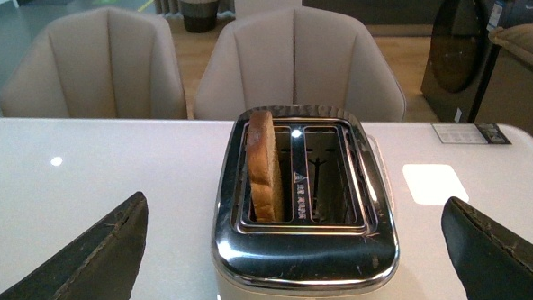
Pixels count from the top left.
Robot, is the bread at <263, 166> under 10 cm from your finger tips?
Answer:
No.
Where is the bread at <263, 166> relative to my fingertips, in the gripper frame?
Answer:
Left: 1.0 cm, then down: 11.9 cm, then forward: 18.1 cm.
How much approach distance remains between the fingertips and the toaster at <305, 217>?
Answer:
14.8 cm.
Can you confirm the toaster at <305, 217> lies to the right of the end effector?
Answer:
Yes.
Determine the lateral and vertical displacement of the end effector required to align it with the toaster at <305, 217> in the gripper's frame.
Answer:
Right: 2.6 cm, then down: 14.8 cm.
